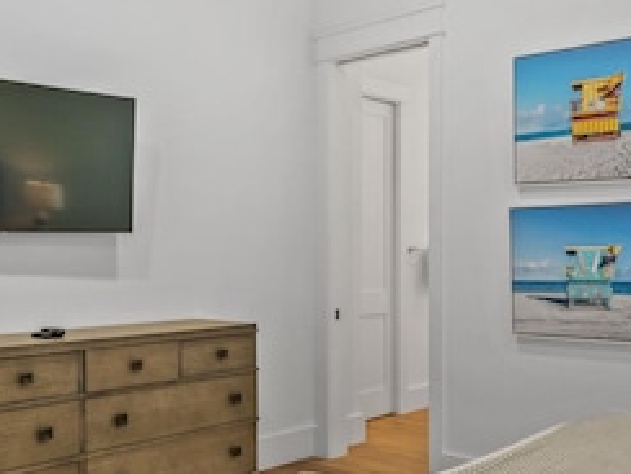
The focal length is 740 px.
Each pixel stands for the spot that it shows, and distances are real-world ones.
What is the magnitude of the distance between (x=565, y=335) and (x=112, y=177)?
2.16 metres

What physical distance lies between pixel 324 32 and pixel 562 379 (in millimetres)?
2418

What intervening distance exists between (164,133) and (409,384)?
266 cm

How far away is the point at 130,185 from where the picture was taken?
367 centimetres

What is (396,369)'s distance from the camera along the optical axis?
5.38 metres

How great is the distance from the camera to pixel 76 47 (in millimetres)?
3628

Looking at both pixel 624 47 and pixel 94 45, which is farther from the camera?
pixel 94 45

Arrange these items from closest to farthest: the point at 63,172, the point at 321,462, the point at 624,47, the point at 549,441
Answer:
the point at 549,441 < the point at 624,47 < the point at 63,172 < the point at 321,462

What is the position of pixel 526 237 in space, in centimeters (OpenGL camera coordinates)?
(98, 0, -329)

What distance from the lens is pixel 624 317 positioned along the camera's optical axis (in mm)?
2927

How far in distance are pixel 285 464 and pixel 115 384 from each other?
1.41 metres

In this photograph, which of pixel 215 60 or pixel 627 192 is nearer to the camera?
pixel 627 192

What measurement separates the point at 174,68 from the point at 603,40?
82.6 inches

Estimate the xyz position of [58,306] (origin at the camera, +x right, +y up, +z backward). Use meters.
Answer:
(-1.07, -0.31, -3.54)

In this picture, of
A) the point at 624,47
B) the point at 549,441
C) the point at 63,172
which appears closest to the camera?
the point at 549,441

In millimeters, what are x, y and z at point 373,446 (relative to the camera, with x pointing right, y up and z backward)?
(377, -1286, -4507)

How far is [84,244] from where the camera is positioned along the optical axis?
3627 millimetres

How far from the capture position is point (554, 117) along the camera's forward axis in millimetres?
3182

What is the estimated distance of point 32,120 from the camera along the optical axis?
341cm

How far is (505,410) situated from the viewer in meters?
3.39

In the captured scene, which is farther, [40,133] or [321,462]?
[321,462]

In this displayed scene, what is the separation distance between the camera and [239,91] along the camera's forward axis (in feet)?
13.6

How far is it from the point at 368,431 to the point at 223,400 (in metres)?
1.70
